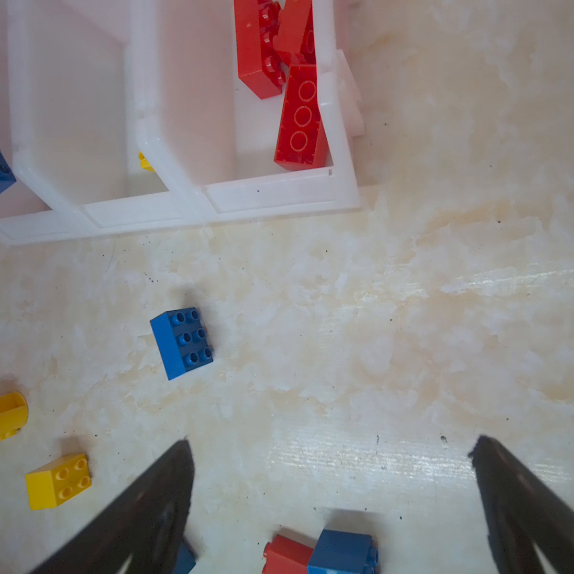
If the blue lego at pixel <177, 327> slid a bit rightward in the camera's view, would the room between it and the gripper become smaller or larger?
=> Smaller
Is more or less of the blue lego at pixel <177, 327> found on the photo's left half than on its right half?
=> More
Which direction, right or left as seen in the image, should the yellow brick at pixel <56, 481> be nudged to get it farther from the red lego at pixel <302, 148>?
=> Left
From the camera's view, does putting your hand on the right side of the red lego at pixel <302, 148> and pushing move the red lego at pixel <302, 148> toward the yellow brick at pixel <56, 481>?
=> Yes
